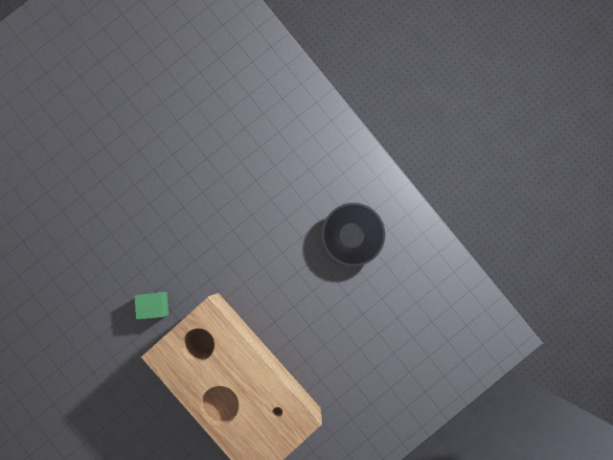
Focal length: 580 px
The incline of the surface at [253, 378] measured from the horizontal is 0 degrees.
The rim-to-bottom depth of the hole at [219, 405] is 19 mm.
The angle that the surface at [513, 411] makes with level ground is 90 degrees.
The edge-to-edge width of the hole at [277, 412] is 12 mm.
